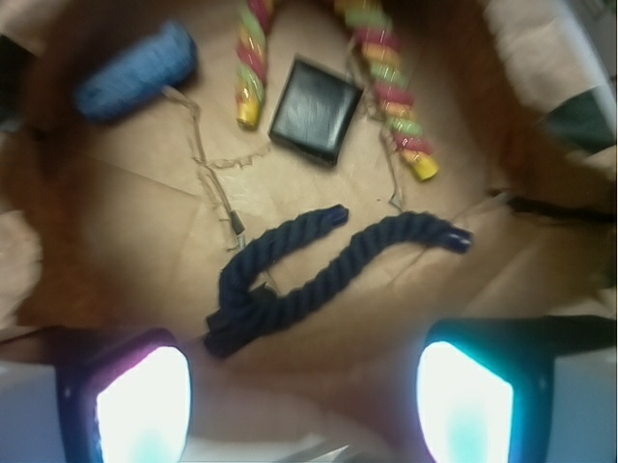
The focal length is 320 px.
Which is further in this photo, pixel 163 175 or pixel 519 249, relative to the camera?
pixel 163 175

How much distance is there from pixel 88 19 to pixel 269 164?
0.140 meters

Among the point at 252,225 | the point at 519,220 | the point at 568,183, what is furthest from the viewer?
the point at 252,225

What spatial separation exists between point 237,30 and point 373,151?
118 mm

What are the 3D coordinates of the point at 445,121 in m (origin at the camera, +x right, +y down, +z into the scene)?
(0.096, -0.073, 0.197)

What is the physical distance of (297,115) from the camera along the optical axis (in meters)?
0.180

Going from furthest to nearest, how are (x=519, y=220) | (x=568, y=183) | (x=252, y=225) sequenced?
(x=252, y=225) > (x=519, y=220) > (x=568, y=183)

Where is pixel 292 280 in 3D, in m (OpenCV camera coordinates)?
(-0.001, 0.028, 0.205)

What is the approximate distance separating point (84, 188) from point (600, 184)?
0.264 meters

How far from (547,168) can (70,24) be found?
263mm

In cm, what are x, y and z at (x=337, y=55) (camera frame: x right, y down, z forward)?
(2.8, -11.4, 19.6)

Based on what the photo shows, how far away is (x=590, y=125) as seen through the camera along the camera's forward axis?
9.3 cm

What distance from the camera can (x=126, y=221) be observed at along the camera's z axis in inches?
8.09

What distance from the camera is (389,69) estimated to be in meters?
0.175

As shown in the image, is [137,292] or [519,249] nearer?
[519,249]

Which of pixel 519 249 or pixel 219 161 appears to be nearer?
pixel 519 249

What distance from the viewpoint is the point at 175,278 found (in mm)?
207

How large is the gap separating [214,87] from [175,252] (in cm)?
11.0

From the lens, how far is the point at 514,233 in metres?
0.162

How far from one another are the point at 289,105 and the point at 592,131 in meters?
0.138

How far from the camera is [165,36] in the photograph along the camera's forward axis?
0.591 feet

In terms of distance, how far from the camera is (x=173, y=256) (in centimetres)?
20.6

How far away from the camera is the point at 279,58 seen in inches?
7.81
